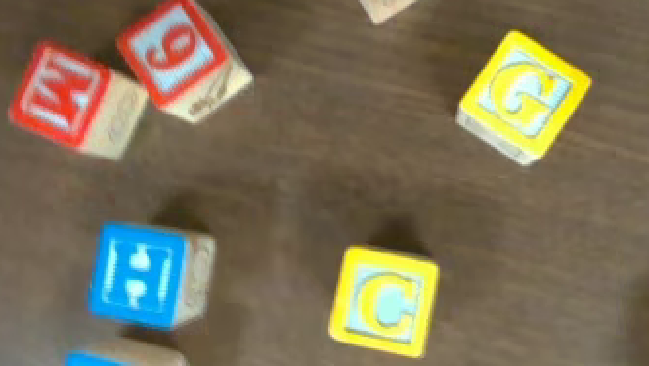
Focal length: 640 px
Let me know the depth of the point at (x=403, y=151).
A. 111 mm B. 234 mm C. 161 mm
B
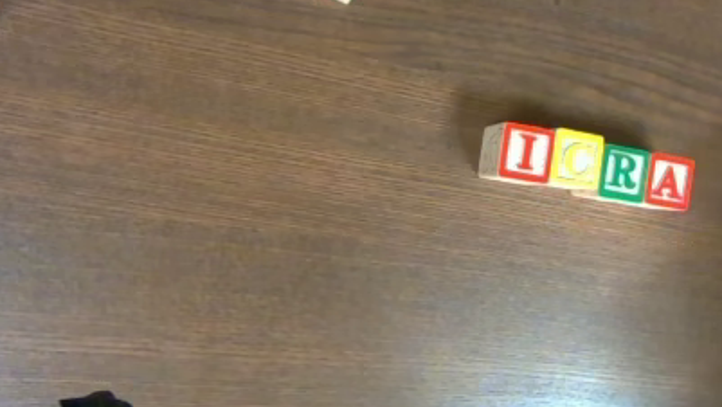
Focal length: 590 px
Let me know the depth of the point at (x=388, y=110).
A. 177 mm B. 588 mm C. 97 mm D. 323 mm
D
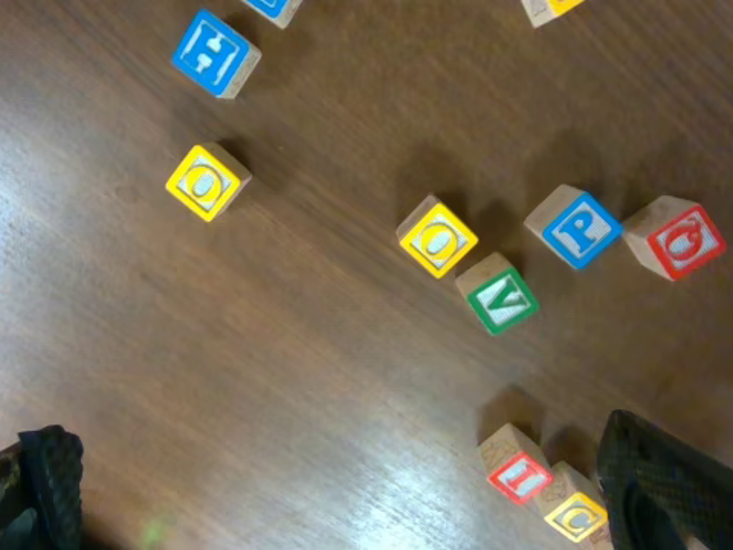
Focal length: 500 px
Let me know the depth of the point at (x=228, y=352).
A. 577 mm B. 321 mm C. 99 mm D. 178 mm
B
